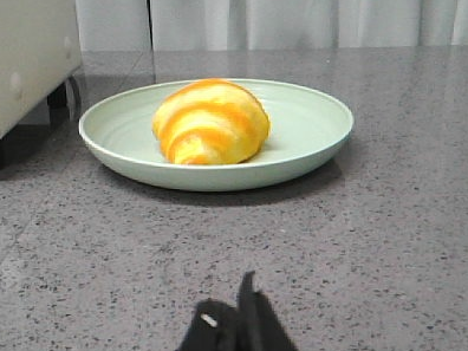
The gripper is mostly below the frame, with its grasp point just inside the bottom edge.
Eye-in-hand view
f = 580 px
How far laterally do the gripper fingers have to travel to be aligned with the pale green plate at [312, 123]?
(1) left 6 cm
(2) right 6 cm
(2) right 6 cm
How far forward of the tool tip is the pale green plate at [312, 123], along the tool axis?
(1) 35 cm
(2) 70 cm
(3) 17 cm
(1) 35 cm
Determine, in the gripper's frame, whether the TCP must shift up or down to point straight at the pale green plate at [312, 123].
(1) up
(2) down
(2) down
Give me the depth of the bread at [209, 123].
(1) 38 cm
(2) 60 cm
(1) 38 cm
